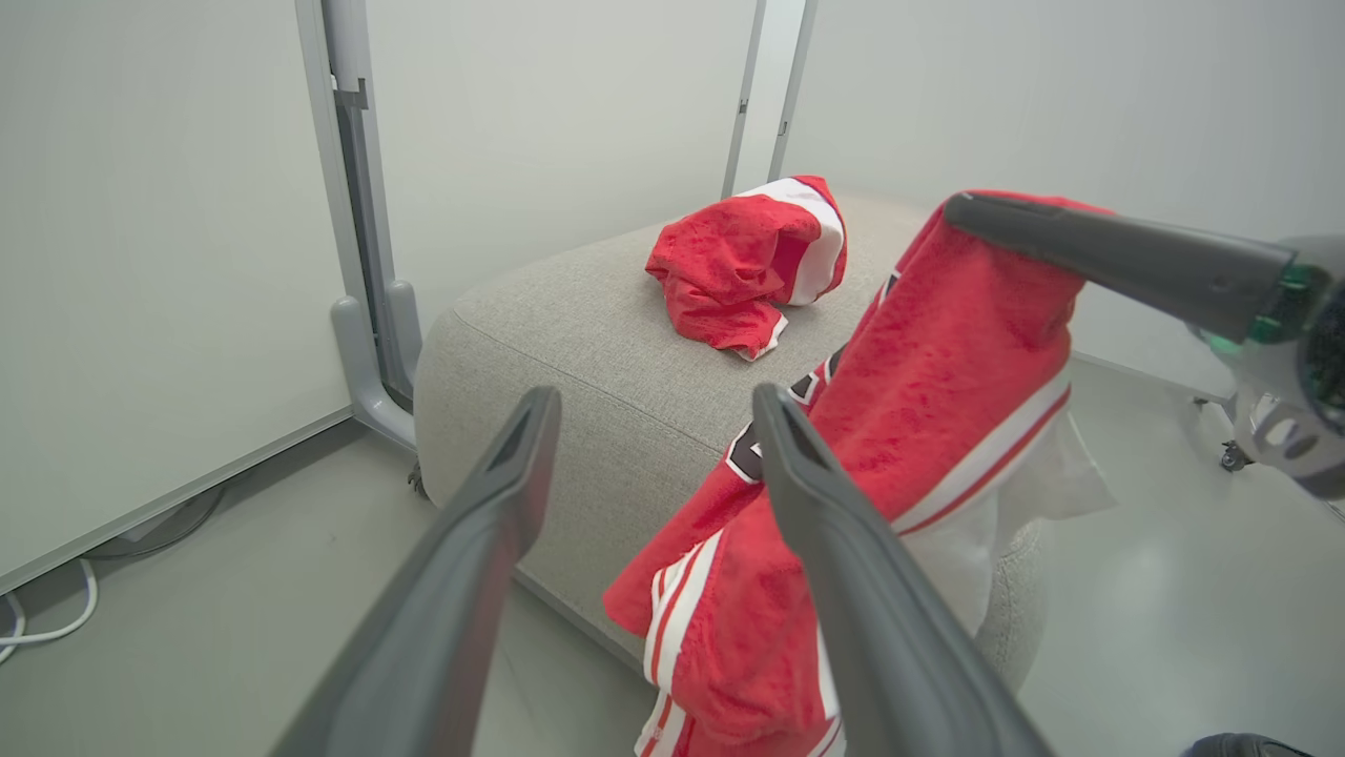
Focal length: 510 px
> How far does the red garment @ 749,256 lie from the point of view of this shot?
The red garment @ 749,256 lies at roughly 0.38 m from the camera.
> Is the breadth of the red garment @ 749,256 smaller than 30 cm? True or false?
true
